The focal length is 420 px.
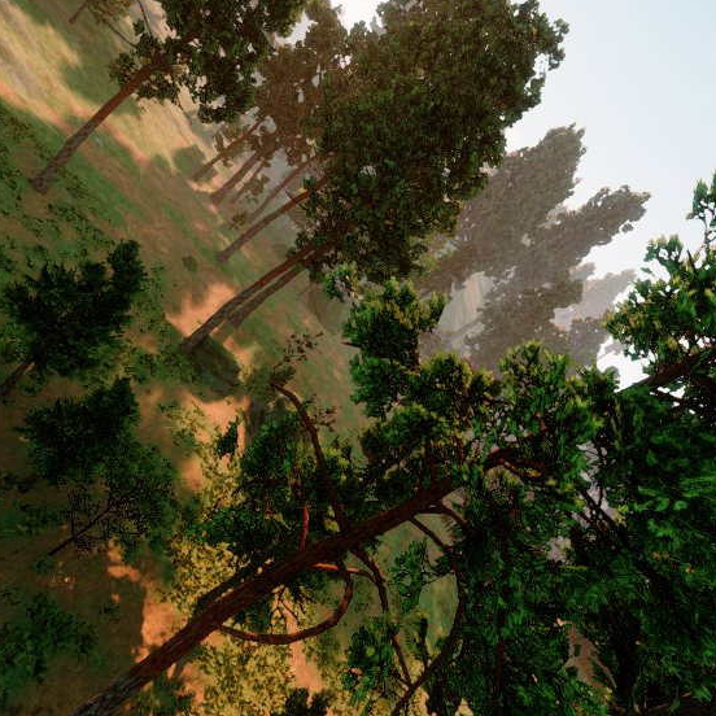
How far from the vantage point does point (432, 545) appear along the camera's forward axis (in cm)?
4396

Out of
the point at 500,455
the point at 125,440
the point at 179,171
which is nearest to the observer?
the point at 500,455

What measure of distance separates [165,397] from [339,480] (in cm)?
2060

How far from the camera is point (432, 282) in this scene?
76304 millimetres

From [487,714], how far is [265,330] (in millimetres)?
43364

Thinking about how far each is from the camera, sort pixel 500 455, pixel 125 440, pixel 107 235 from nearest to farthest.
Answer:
pixel 500 455 < pixel 125 440 < pixel 107 235

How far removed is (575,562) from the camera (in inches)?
252

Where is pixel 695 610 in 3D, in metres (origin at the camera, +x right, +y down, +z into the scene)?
(3.87, 2.89, 4.79)

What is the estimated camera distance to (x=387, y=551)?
3749 cm

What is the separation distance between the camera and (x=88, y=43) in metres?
43.7

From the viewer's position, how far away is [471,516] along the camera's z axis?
8.26 metres

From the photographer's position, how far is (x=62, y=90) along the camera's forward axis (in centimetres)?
3603

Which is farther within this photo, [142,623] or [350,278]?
[142,623]

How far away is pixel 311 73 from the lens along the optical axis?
4986 cm

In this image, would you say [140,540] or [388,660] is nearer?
[388,660]

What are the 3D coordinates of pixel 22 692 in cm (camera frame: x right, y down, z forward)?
(-955, 949, 1191)

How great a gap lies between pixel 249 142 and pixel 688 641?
66534mm

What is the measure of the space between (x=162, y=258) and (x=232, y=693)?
3218 cm

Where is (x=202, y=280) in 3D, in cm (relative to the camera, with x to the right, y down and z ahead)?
(-1533, -766, 4092)

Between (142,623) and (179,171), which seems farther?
(179,171)

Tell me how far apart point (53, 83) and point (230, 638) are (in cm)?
4423

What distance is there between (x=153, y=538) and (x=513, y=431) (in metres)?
19.6

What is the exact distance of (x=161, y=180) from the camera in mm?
44422
